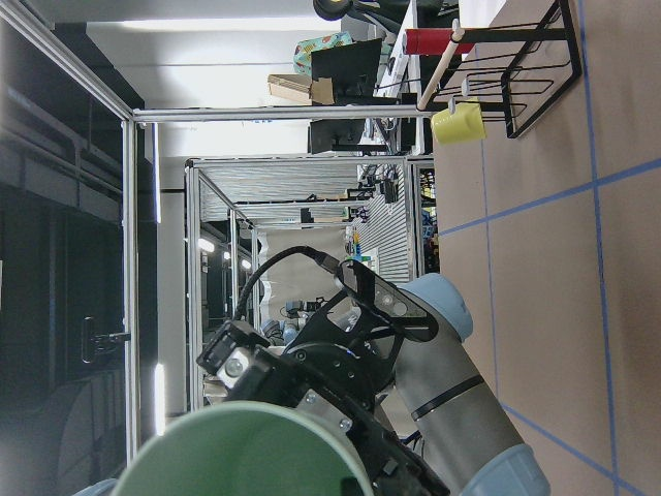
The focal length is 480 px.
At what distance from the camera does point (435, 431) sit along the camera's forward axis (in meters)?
0.42

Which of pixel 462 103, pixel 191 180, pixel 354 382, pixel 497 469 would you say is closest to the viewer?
pixel 354 382

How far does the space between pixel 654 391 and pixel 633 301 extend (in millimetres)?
108

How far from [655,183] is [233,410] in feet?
1.80

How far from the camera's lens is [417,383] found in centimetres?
43.5

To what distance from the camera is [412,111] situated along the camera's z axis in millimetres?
1479

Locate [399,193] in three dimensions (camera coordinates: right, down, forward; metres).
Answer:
(0.324, -0.249, 2.256)

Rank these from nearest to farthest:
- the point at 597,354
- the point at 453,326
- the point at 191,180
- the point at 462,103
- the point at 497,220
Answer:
the point at 453,326
the point at 597,354
the point at 462,103
the point at 497,220
the point at 191,180

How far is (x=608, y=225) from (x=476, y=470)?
1.323ft

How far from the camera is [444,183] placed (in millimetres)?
1368

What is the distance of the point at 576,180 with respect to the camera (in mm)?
702

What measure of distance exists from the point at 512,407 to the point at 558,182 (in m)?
0.48

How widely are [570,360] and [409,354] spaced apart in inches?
17.06

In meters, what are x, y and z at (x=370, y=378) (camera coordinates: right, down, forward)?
(0.030, 0.100, 0.360)

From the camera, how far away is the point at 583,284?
700mm

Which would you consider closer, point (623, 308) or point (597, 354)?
point (623, 308)

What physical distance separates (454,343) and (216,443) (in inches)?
10.60

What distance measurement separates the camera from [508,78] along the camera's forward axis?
908mm

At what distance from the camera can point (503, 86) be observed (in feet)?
3.03

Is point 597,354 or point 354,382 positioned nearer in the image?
point 354,382

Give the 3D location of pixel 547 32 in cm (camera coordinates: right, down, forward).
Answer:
(31.6, -31.1, 69.1)

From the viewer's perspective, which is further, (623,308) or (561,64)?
(561,64)

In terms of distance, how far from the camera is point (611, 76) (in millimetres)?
611
